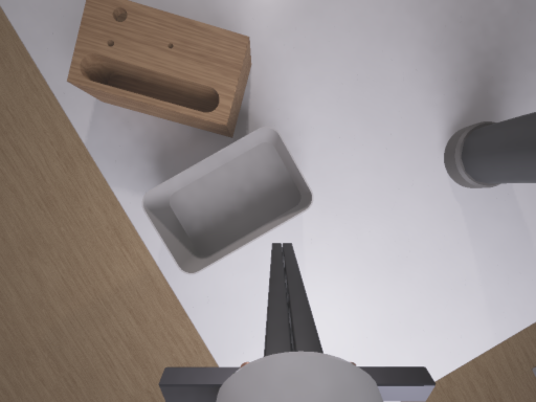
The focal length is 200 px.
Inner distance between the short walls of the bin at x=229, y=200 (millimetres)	164 millimeters
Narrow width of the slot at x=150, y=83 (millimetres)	29 millimeters
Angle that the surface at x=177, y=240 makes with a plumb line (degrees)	0 degrees
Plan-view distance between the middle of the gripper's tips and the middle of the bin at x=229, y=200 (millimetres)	59 millimeters
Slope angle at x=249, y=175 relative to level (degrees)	0 degrees
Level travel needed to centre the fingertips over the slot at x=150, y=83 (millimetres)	212 millimeters
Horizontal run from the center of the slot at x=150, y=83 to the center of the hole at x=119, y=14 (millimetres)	79 millimeters
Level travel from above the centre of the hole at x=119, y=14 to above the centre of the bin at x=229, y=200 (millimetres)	235 millimeters
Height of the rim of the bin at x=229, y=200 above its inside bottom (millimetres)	62 millimeters
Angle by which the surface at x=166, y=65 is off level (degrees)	0 degrees
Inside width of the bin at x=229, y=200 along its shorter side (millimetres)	100 millimeters
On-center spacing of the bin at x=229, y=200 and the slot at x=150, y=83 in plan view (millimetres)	156 millimeters
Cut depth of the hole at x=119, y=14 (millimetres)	7 millimeters
